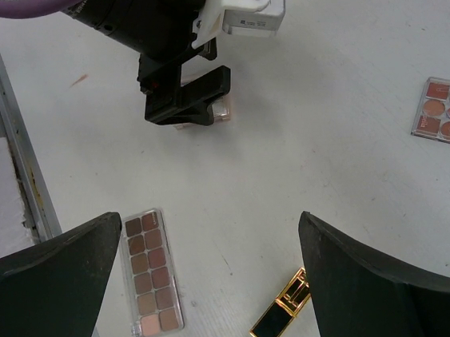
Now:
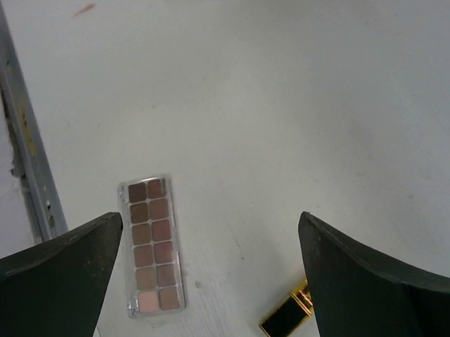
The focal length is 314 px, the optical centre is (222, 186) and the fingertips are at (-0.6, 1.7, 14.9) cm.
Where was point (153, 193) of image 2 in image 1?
[147, 226]
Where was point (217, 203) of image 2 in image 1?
[204, 227]
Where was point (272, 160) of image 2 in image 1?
[248, 184]
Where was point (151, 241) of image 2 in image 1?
[149, 268]
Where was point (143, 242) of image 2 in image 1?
[142, 270]
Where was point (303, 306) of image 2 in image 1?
[288, 309]
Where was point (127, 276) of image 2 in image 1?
[130, 304]
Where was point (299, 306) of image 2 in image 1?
[284, 309]
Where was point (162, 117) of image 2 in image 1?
[151, 160]
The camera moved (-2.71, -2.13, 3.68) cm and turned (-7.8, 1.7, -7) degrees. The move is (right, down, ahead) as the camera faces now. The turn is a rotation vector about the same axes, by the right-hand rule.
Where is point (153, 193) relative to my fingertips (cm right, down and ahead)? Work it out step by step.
Match in image 1: (147, 226)
Lens distortion: small
Corrected for the turn = (147, 226) rotated by (7.8, -1.7, 7) degrees = (136, 173)
Shift in y = 173 - 193 = -20 px
Pixels from centre = 173 - 186 = -13 px
Depth = (focal length * move down - pixels from centre * move ahead) / shift = (314 * (-2.13) - (-13) * 3.68) / (-20) = (-668.82 - (-47.84)) / (-20) = -620.98 / (-20) = 31.0 cm
Right of the camera = (x - centre x) * depth / focal length = (153 - 222) * 31.0 / 314 = -6.8 cm
Down from the camera = (y - centre y) * depth / focal length = (193 - 186) * 31.0 / 314 = 0.7 cm
Offset = (right, down, depth) - fingertips = (-6.8, 0.7, 31.0) - (-0.6, 1.7, 14.9) = (-6.2, -1.0, 16.1) cm
Between the fingers? no
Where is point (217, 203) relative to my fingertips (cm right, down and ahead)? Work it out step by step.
Match in image 1: (204, 227)
Lens distortion: small
Corrected for the turn = (204, 227) rotated by (7.8, -1.7, 7) degrees = (193, 181)
Shift in x = 193 - 217 = -24 px
Pixels from centre = 193 - 222 = -29 px
Depth = (focal length * move right - pixels from centre * move ahead) / shift = (314 * (-2.71) - (-29) * 3.68) / (-24) = (-850.94 - (-106.72)) / (-24) = -744.22 / (-24) = 31.0 cm
Right of the camera = (x - centre x) * depth / focal length = (217 - 222) * 31.0 / 314 = -0.5 cm
Down from the camera = (y - centre y) * depth / focal length = (203 - 186) * 31.0 / 314 = 1.7 cm
Offset = (right, down, depth) - fingertips = (-0.5, 1.7, 31.0) - (-0.6, 1.7, 14.9) = (0.1, 0.0, 16.1) cm
Between the fingers? no
